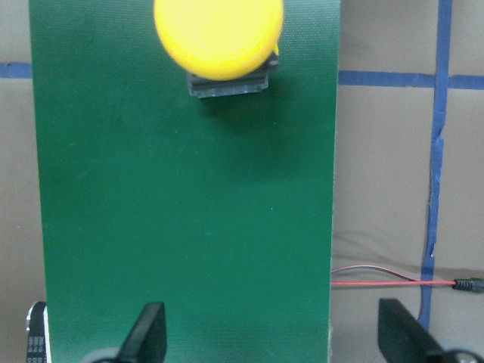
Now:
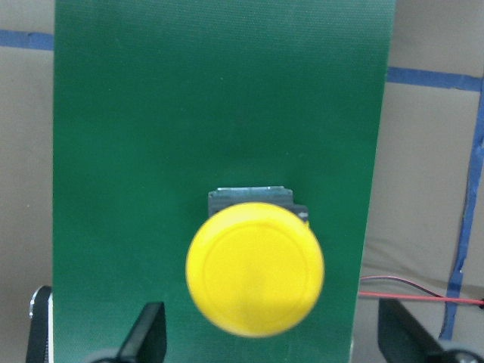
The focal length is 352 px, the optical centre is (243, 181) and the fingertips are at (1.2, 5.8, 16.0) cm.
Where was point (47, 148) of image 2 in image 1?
[32, 170]
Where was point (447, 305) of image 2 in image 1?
[422, 288]
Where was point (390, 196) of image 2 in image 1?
[359, 190]
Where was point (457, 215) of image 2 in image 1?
[424, 203]
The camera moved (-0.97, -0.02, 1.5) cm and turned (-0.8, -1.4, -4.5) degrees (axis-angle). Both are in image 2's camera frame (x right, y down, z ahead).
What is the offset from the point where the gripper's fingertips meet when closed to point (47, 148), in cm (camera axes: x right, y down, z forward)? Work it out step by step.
In image 1: (32, 170)
Lens distortion: small
With the camera's turn undone = (32, 170) rotated by (0.8, 1.4, 4.5) degrees = (45, 149)
Parallax in x = 45 - 47 = -2 px, too small to triangulate
Estimated depth: about 23.3 cm
Right of the camera = (x - centre x) * depth / focal length = (47 - 243) * 23.3 / 352 = -13.0 cm
Down from the camera = (y - centre y) * depth / focal length = (148 - 181) * 23.3 / 352 = -2.2 cm
From the fingertips = (right, down, depth) - fingertips = (-13.0, -2.2, 23.3) - (1.2, 5.8, 16.0) = (-14.2, -8.0, 7.3) cm
Between the fingers? no
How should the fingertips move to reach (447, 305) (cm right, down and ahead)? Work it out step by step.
In image 1: (422, 288)
Lens distortion: small
With the camera's turn undone = (422, 288) rotated by (0.8, 1.4, 4.5) degrees = (423, 298)
Parallax in x = 423 - 447 = -24 px
Pixels from centre = 423 - 243 = 180 px
Depth = (focal length * move right - pixels from centre * move ahead) / parallax = (352 * (-0.97) - 180 * 1.5) / (-24) = (-341.44 - 270) / (-24) = -611.44 / (-24) = 25.5 cm
Right of the camera = (x - centre x) * depth / focal length = (447 - 243) * 25.5 / 352 = 14.8 cm
Down from the camera = (y - centre y) * depth / focal length = (305 - 181) * 25.5 / 352 = 9.0 cm
From the fingertips = (right, down, depth) - fingertips = (14.8, 9.0, 25.5) - (1.2, 5.8, 16.0) = (13.6, 3.2, 9.5) cm
Between the fingers? no
